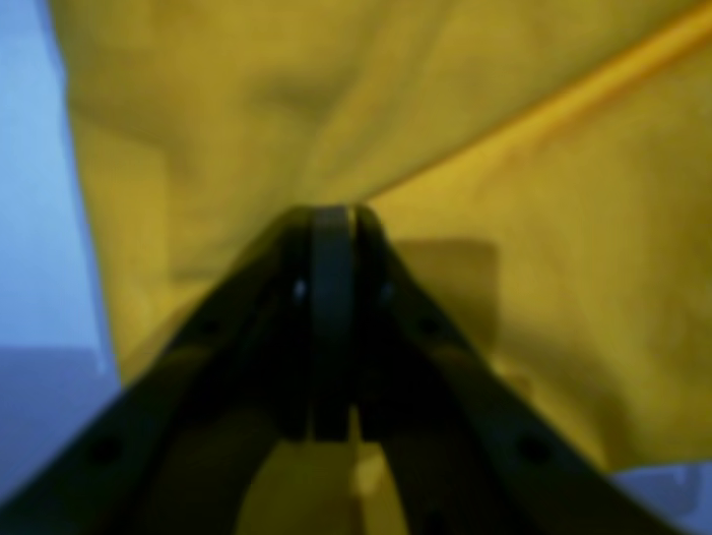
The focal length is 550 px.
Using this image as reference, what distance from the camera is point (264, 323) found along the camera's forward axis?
9.0 cm

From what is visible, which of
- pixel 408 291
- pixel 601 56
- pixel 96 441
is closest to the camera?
pixel 96 441

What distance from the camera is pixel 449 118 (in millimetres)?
138

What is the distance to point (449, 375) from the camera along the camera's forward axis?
7.6cm

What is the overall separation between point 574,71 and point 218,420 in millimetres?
121

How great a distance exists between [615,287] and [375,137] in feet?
0.241

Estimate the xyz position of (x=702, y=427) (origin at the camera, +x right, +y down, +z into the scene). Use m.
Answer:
(0.092, 0.043, 0.151)

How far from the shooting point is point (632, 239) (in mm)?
148

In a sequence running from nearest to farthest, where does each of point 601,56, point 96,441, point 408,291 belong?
point 96,441, point 408,291, point 601,56

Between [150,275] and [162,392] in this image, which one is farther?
[150,275]

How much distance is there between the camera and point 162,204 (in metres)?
0.125

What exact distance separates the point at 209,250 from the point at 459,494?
8.1 cm

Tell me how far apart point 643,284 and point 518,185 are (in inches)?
1.70

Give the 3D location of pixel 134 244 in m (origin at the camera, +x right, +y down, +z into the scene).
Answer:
(-0.051, -0.005, 0.124)

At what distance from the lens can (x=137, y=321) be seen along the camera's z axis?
0.125 metres

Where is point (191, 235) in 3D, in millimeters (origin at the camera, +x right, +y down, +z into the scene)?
(-39, -7, 127)

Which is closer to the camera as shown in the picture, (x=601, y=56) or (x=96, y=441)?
(x=96, y=441)

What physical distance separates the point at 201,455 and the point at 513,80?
0.115 metres

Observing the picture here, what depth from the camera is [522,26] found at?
13.7 centimetres

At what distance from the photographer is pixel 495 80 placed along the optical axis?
0.139 metres

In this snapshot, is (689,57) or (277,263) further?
(689,57)

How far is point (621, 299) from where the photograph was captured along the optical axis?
14.7 centimetres

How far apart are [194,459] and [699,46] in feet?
0.503
